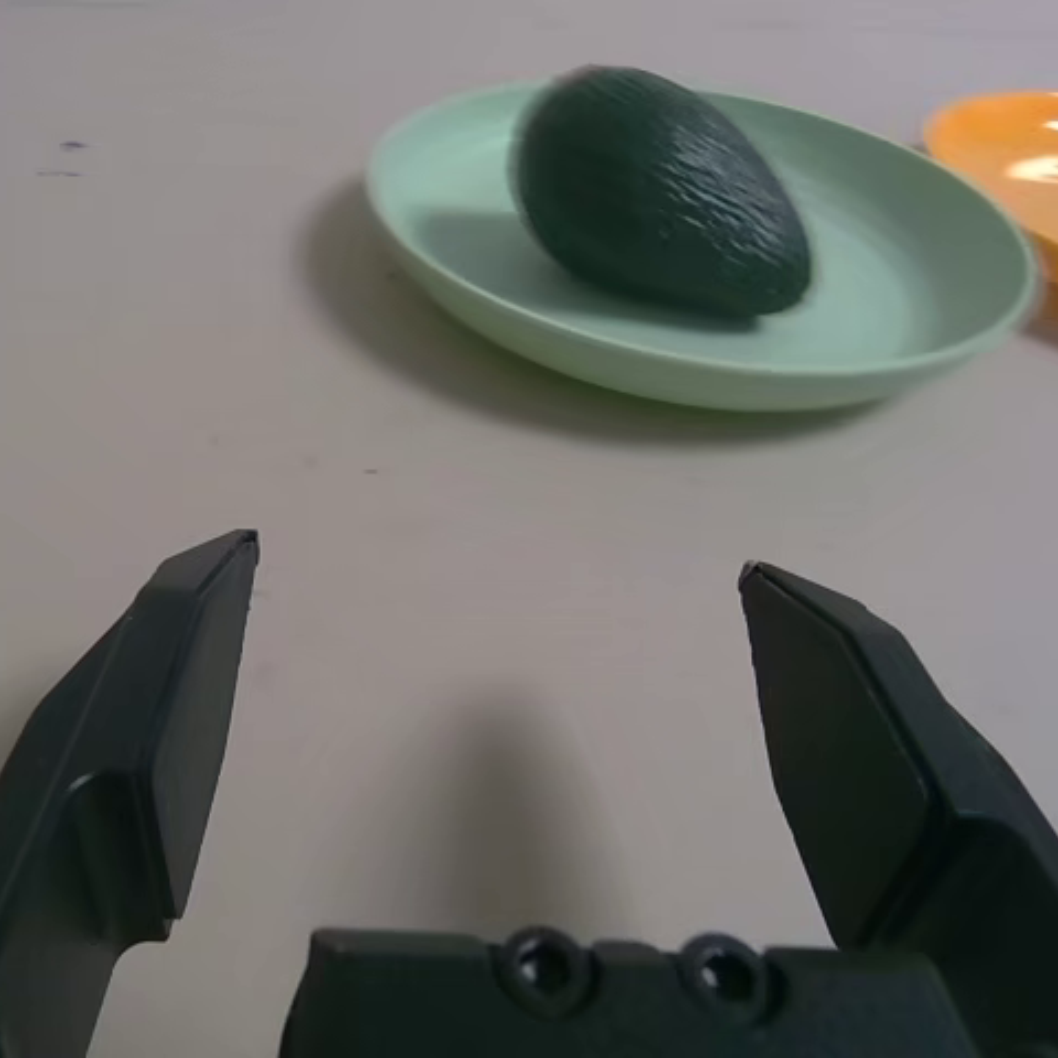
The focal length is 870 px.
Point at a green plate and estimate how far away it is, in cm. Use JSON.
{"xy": [926, 274], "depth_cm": 24.8}
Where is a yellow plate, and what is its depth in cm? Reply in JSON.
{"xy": [1050, 153], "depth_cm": 33.3}
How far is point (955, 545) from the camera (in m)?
0.187
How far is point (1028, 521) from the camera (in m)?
0.193
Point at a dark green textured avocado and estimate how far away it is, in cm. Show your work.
Pixel: (646, 192)
Edge pixels: (516, 155), (799, 221)
Apparent span = sqrt((799 - 516)^2 + (221 - 155)^2) = 291 px
Physical span ≈ 7.8 cm
Depth = focal length * physical span / apparent span = 870 * 7.8 / 291 = 23.3 cm
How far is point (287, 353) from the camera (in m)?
0.226
